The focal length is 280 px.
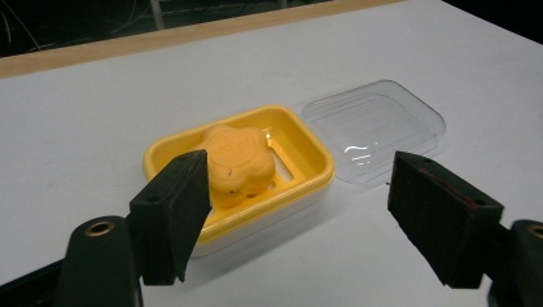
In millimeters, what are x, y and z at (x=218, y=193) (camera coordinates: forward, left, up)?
(190, 36, -27)

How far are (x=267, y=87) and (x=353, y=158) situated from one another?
0.434 feet

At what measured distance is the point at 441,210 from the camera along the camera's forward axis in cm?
7.3

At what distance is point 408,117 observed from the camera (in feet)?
1.01

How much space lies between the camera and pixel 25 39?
1449 millimetres

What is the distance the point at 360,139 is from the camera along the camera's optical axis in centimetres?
28.2

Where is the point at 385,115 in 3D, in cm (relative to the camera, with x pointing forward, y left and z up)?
(30.7, -12.5, 4.1)

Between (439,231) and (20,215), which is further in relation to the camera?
(20,215)

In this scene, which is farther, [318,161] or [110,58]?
[110,58]

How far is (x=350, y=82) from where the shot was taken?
0.35 m

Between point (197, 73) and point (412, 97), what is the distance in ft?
0.85

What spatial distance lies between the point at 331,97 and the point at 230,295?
0.23m

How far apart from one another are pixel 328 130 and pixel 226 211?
0.464ft

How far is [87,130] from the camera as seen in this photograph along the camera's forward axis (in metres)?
0.27

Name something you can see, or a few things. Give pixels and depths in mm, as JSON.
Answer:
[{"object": "flower-shaped soap", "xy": [239, 158], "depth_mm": 197}, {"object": "soap dish", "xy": [309, 158], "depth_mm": 233}]

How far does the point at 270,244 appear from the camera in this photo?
20.6 centimetres

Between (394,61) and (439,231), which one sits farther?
(394,61)

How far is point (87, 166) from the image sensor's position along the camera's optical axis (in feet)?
0.79
